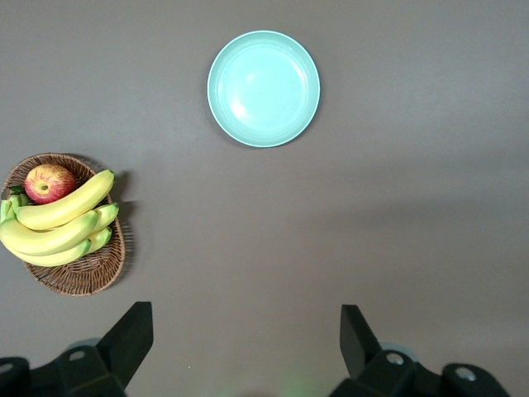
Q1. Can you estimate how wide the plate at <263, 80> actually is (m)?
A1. 0.198 m

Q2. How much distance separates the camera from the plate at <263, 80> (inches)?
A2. 22.8 in

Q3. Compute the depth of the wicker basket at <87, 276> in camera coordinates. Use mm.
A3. 633 mm

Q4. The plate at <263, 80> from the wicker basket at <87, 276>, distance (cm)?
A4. 51.2 cm

